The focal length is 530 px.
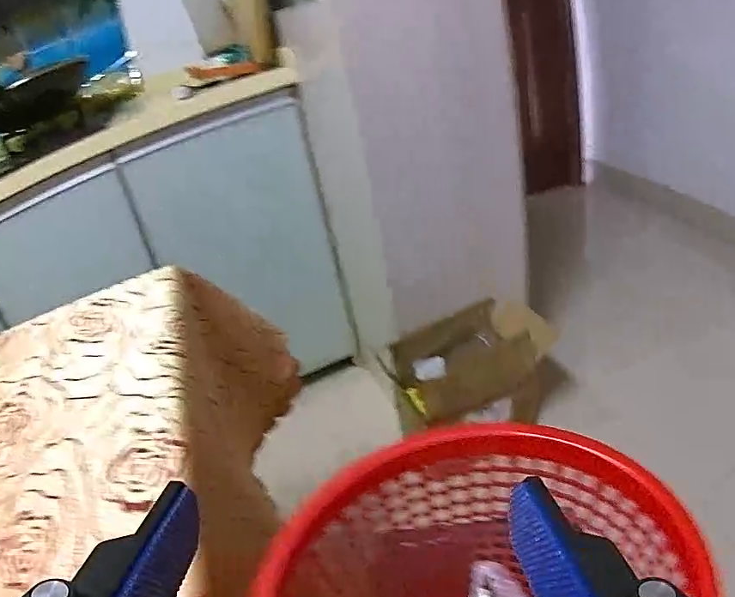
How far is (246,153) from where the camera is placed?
1.02 m

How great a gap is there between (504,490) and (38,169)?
0.98 meters

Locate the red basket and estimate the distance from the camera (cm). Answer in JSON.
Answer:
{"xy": [480, 472], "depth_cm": 27.1}

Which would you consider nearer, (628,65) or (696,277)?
(696,277)

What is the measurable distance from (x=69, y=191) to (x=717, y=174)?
1.97 m

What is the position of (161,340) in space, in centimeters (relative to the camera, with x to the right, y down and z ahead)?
(-16.1, 3.1, 39.2)

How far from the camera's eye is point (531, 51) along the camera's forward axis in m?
1.85

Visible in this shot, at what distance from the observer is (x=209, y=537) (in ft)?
0.80

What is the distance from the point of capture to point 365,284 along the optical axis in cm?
109.6

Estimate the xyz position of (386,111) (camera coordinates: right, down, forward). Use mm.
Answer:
(32, -303, 819)

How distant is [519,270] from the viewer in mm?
1090

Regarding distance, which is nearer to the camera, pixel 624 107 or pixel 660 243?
pixel 660 243

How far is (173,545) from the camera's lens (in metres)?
0.09

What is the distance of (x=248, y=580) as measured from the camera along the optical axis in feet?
0.83

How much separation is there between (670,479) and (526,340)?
1.386ft

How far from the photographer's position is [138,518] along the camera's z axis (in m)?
0.24

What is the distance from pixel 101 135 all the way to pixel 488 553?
3.119ft

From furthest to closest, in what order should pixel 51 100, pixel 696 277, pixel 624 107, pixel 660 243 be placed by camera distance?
pixel 624 107
pixel 660 243
pixel 696 277
pixel 51 100
